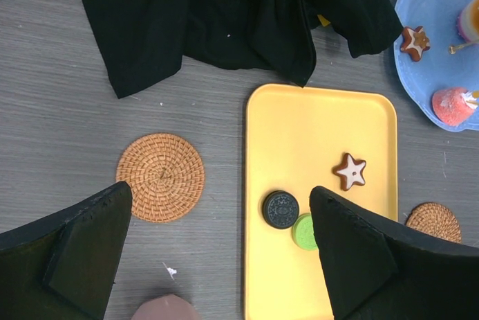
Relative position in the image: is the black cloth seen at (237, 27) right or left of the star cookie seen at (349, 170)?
left
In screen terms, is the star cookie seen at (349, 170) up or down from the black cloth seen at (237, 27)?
down
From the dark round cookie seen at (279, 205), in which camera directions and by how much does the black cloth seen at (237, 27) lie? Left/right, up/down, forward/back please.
0.051 m to the left / 0.205 m up / 0.018 m back
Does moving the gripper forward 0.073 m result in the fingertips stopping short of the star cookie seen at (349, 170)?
yes
